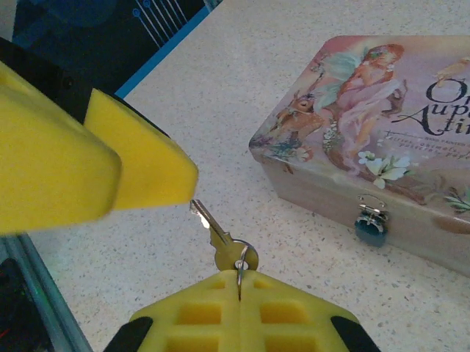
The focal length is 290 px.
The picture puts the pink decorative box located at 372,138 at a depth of 9 inches.
